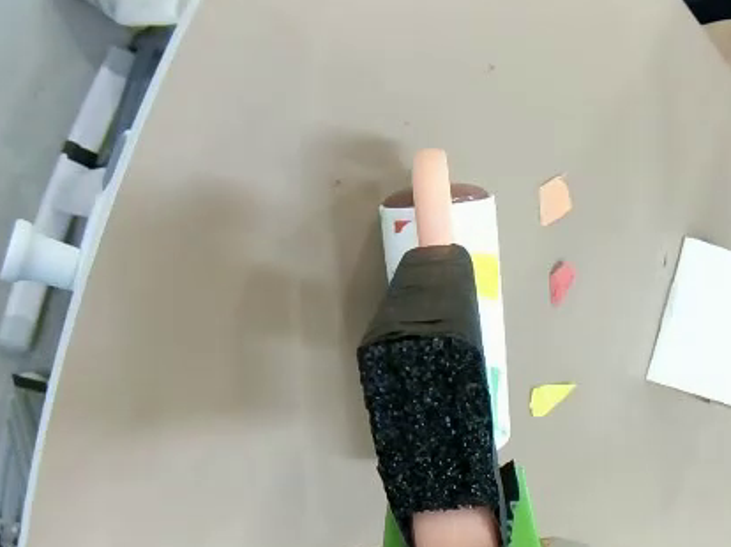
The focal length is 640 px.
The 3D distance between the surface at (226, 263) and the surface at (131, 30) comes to 0.83 m.
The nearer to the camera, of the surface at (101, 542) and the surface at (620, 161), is the surface at (101, 542).
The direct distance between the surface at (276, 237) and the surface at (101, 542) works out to 0.13 m.
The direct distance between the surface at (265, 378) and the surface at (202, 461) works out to 0.04 m.
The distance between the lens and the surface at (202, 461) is 0.22 m.
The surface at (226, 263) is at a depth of 0.22 m.
